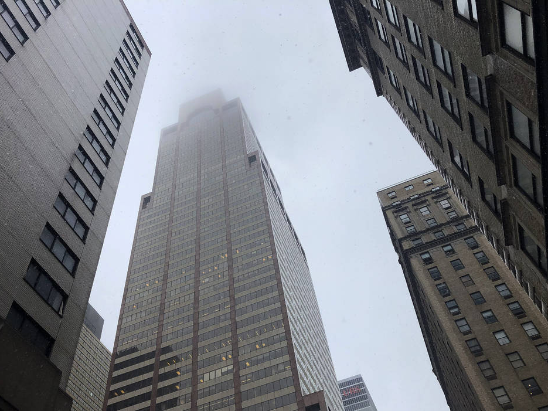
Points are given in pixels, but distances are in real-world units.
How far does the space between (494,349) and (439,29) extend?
4026 cm

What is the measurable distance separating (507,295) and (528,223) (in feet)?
125

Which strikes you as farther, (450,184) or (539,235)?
(450,184)

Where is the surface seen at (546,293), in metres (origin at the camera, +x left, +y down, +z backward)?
(-14.53, 4.69, -24.43)

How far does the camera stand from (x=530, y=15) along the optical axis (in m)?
15.8

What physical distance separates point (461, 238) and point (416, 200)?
44.1ft

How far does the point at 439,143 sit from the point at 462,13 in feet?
46.9

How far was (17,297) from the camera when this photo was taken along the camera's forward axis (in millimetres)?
21673

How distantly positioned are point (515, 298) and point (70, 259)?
50869 millimetres

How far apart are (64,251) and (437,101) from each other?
25.3 metres

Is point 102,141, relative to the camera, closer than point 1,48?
No

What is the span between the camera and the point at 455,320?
56499mm

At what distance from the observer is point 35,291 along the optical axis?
2328 centimetres

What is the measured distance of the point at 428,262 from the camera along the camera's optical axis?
65403 millimetres

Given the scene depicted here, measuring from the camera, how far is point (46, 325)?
23.0m

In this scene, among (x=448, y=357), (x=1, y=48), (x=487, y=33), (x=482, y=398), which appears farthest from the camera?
(x=448, y=357)

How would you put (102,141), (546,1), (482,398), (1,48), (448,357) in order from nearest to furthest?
(546,1) → (1,48) → (102,141) → (482,398) → (448,357)

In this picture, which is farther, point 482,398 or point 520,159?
point 482,398

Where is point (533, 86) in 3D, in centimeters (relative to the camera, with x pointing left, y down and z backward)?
(-953, -438, -1685)

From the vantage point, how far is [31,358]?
64.5 feet

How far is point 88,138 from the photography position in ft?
113

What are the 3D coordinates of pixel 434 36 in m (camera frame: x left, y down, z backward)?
(-8.90, -9.40, -25.35)

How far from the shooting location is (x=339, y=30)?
48862 millimetres
